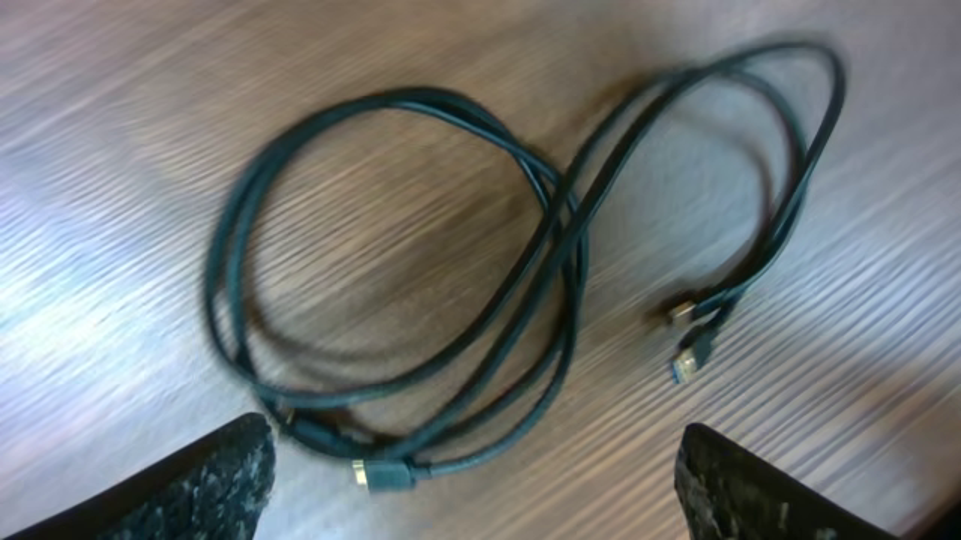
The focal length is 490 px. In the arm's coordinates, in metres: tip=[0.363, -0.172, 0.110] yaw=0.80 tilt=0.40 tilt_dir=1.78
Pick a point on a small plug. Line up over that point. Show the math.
Small plug: at (695, 347)
Going straight down, the gripper lands at: (415, 312)
Error right in the image ~ 0.124 m
Error up in the image ~ -0.016 m
Image right, in the arm's axes = (cos(yaw), sin(yaw)) = (cos(0.80), sin(0.80)) = (0.697, 0.717)
Image up, in the arm's axes = (-sin(yaw), cos(yaw)) = (-0.717, 0.697)
Move = error right * image right + error up * image up = 0.124 * (0.697, 0.717) + (-0.016) * (-0.717, 0.697) = (0.098, 0.078) m
Target = tip + move = (0.363, -0.172) + (0.098, 0.078) = (0.461, -0.094) m
Distance to move = sqrt(0.098**2 + 0.078**2) = 0.125 m
Lined up to begin with (within 0.02 m)? 0.125 >= 0.02, so no
